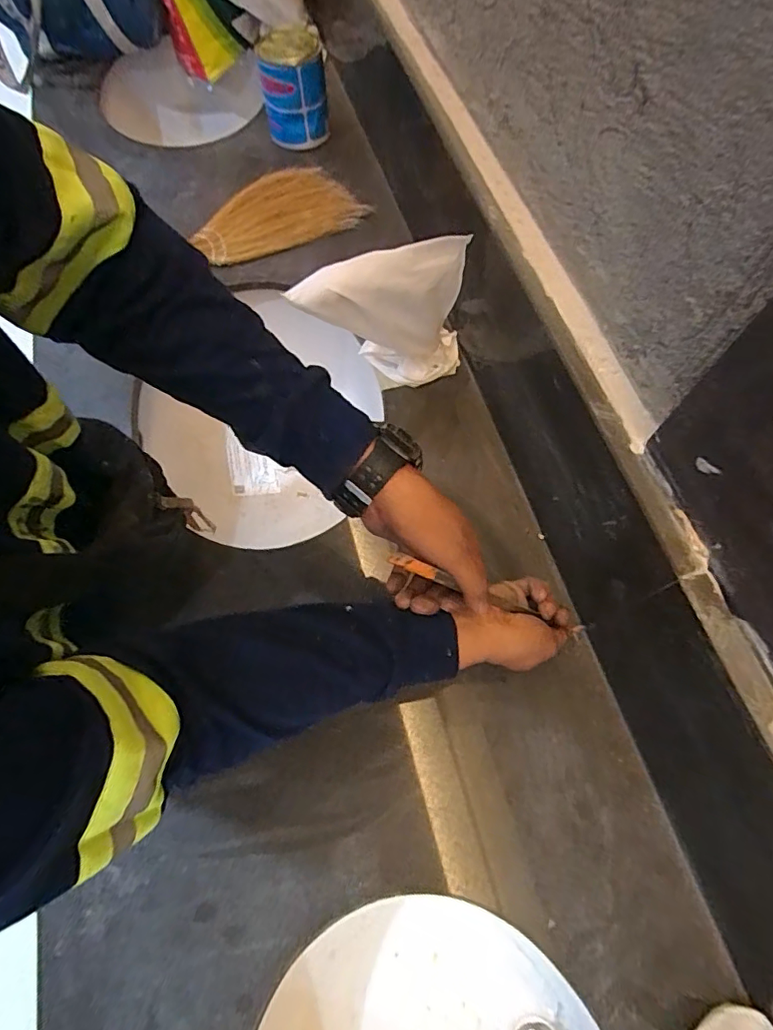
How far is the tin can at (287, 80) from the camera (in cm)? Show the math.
Opposite edges: (285, 27), (305, 151)
Physical size ≈ 21.1 cm
Size in pixels = sqrt((305 - 285)^2 + (151 - 27)^2) = 126 px
Focal length ≈ 500 px
Distance from the camera = focal length * physical size / size in pixels = 500 * 21.1 / 126 = 83.7 cm
